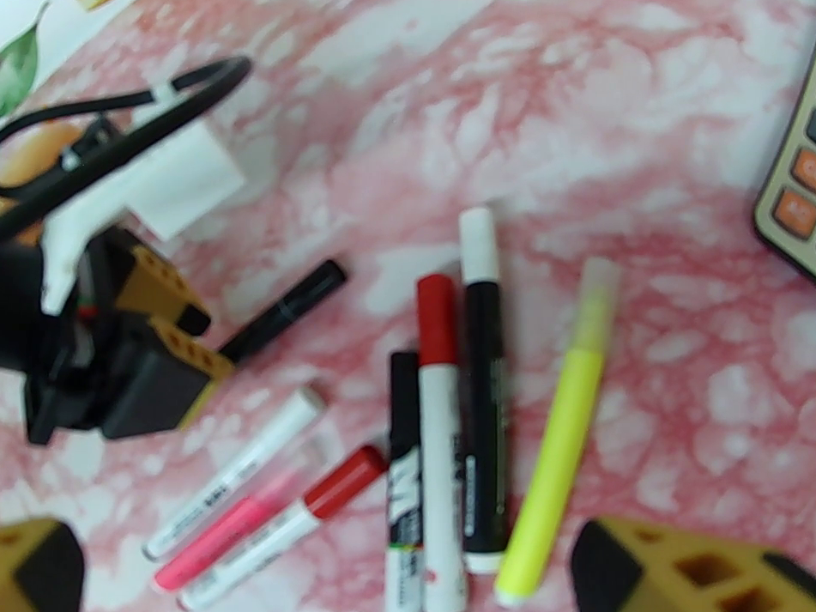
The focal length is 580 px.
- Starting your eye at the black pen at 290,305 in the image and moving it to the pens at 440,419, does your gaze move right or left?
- Right
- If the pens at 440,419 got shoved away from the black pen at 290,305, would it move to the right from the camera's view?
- Yes
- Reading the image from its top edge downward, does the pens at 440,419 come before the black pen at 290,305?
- No
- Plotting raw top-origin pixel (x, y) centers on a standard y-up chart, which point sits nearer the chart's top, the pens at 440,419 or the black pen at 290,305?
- The pens
